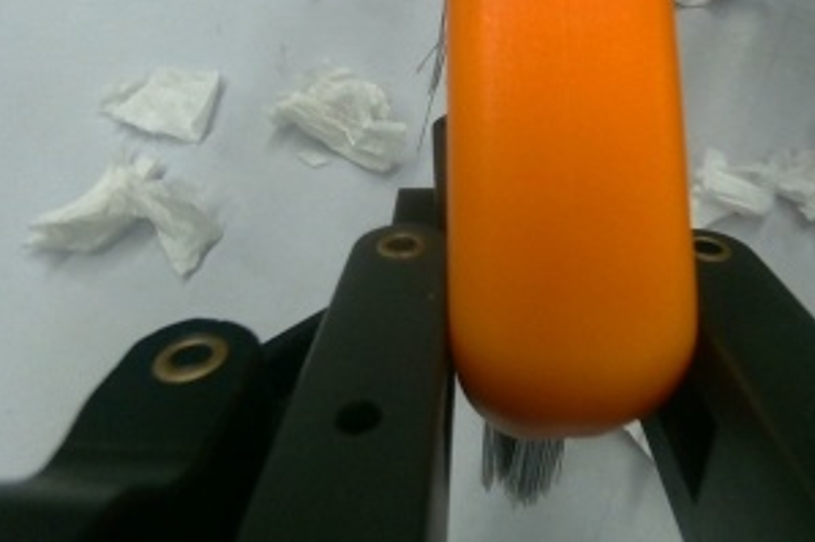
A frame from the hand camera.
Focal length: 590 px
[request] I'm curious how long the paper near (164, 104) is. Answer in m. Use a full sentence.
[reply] The length of the paper near (164, 104) is about 0.042 m.
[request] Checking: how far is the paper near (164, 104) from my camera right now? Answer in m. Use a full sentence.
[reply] The camera depth at the paper near (164, 104) is 0.219 m.
